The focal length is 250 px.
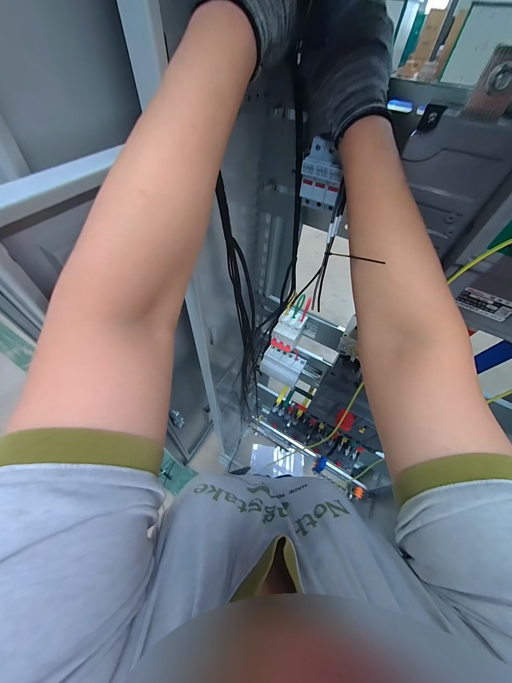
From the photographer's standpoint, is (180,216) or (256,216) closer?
(180,216)

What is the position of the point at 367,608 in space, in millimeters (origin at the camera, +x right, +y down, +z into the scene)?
(75, 180, 166)

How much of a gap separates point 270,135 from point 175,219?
289 mm

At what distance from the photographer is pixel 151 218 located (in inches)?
6.13

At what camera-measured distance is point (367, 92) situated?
0.749ft

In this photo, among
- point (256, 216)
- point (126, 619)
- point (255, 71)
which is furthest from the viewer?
point (256, 216)

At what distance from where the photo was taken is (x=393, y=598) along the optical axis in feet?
0.551

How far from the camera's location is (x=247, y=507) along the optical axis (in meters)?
0.246

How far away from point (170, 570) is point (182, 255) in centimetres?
22.7

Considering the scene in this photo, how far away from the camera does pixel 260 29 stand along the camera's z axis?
0.177 meters

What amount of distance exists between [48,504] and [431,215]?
1.281ft

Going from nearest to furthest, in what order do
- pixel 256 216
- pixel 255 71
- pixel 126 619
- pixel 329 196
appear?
1. pixel 126 619
2. pixel 255 71
3. pixel 329 196
4. pixel 256 216

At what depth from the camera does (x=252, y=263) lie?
544 millimetres

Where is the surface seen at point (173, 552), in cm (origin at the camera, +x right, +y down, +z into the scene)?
(-6.2, 16.0, 18.6)

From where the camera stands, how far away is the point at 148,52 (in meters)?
0.180

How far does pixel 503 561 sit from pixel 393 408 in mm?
102

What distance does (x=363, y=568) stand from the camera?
188 millimetres

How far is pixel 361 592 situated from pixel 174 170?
1.041 feet

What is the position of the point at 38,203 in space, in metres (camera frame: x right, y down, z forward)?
(-0.164, -0.104, 0.186)

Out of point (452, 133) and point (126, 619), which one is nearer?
point (126, 619)

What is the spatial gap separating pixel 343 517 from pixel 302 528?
4.0cm

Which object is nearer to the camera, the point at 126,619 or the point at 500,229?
the point at 126,619

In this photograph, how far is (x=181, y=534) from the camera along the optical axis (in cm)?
20.2
